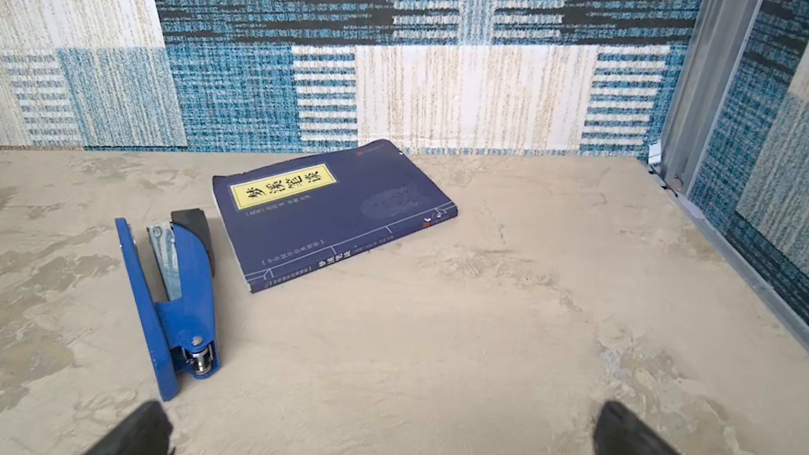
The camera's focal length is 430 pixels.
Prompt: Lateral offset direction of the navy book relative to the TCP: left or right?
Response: left

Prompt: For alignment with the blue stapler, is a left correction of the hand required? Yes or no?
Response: Yes.

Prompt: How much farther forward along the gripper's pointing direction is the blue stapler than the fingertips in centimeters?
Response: 13.6

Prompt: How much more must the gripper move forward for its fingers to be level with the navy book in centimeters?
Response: 26.3

